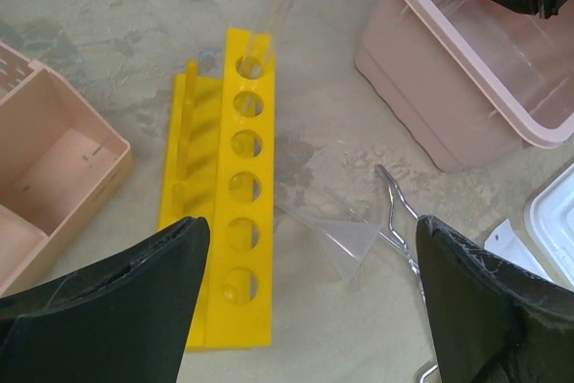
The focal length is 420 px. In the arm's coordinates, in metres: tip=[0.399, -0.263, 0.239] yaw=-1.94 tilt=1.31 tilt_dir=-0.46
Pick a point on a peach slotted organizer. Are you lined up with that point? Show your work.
Peach slotted organizer: at (22, 161)
Spot straight below the gripper: (251, 286)
Error right in the picture ≈ -0.167 m
Error up in the picture ≈ 0.091 m
Picture right, in the arm's axes = (cos(yaw), sin(yaw)) = (cos(-1.94), sin(-1.94)) = (-0.361, -0.933)
Picture up, in the arm's axes = (-sin(yaw), cos(yaw)) = (0.933, -0.361)
Move = error right × picture right + error up × picture up = -0.167 × (-0.361, -0.933) + 0.091 × (0.933, -0.361) = (0.145, 0.123) m
New position = tip + move = (0.399, -0.263) + (0.145, 0.123) = (0.544, -0.140) m
Length of the move = √(0.145² + 0.123²) = 0.190 m
Lined up (within 0.02 m)? 0.190 ≥ 0.02, so no
